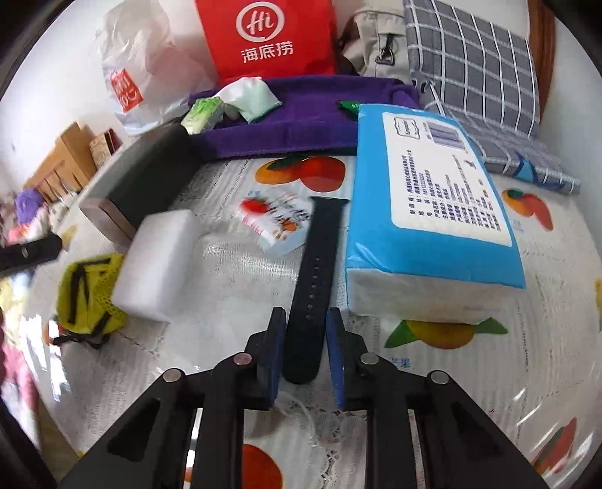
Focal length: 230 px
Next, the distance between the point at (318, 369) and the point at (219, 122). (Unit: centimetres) ~32.3 centimetres
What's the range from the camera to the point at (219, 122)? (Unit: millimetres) ~273 millimetres
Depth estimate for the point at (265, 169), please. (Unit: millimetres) ~212 millimetres
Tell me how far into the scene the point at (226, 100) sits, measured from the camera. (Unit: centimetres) ~26.6 centimetres
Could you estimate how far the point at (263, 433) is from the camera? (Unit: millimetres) ~95 millimetres
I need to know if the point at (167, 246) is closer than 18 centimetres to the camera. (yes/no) yes
